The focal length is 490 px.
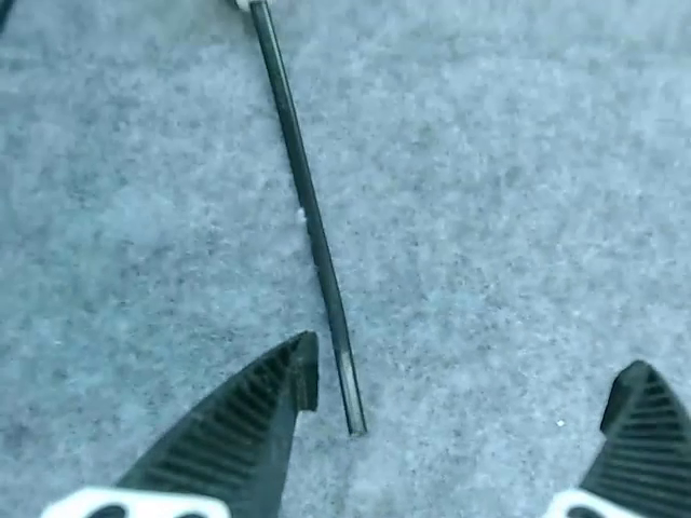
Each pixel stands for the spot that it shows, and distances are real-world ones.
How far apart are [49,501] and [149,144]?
0.107m

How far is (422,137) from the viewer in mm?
154

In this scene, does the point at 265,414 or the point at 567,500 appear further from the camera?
the point at 265,414

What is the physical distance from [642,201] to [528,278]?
0.152ft

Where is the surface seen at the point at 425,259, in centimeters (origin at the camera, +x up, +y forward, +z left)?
(0.0, 15.1, -2.1)

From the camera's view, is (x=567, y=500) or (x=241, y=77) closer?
(x=567, y=500)

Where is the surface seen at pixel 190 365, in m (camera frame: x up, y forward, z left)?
(-0.031, 0.144, 0.050)

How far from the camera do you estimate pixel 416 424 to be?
0.148 m

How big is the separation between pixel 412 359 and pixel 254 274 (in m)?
0.055

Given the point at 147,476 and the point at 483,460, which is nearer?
the point at 147,476

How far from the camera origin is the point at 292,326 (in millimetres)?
147

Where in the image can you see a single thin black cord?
(314,231)

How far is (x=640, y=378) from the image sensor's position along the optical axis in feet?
0.340

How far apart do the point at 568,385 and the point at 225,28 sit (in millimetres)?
154

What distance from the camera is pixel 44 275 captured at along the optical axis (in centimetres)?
14.3

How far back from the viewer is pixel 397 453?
146 millimetres

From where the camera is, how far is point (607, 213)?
0.516ft

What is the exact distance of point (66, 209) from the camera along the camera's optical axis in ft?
0.473
